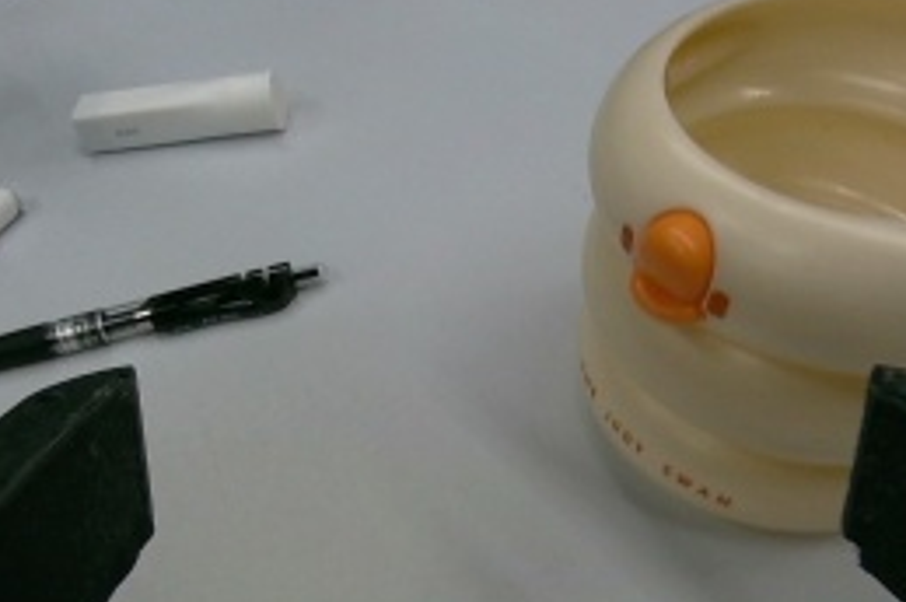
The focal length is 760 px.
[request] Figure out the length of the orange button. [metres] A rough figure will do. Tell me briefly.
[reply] Maybe 0.02m.
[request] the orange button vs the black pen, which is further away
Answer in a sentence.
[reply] The black pen is the farther one.
